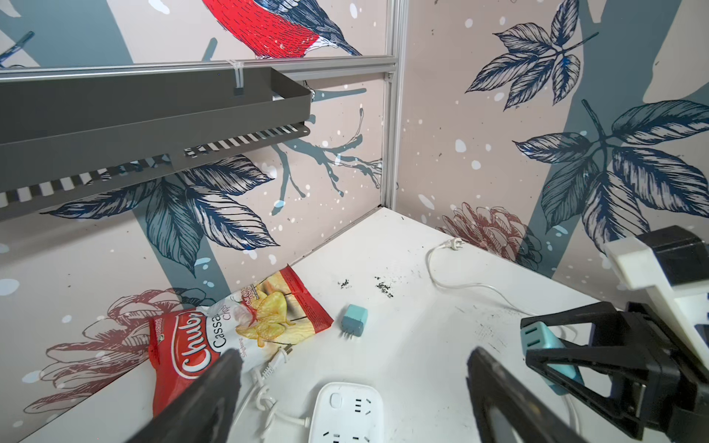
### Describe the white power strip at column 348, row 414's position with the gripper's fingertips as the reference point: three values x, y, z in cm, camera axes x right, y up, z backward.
(-0.6, -20.5, -24.9)

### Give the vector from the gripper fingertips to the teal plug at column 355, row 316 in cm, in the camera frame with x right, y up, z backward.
(0.6, -12.9, -38.3)

